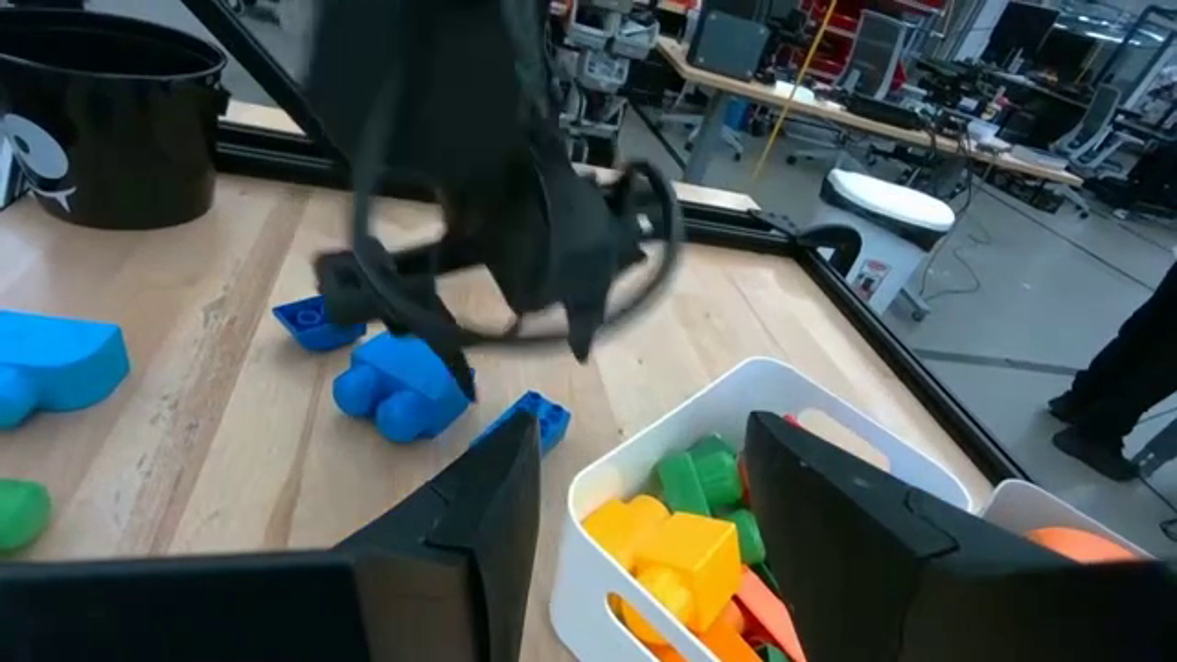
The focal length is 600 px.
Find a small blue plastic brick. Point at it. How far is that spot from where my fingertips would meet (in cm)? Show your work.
Where the fingertips would meet: pixel (650, 436), depth ~ 10.9 cm
Small blue plastic brick: pixel (63, 355), depth ~ 29.0 cm
Forward = object depth - fingertip depth = 29.0 - 10.9 = 18.1 cm
Right of the fingertips ~ -27.0 cm
Down from the fingertips ~ -0.8 cm
Total distance = sqrt(forward**2 + right**2 + down**2) = sqrt(18.1**2 + (-27.0)**2 + (-0.8)**2) = 32.5 cm
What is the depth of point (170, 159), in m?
0.415
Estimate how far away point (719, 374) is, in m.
0.485
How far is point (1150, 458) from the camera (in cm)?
223.9
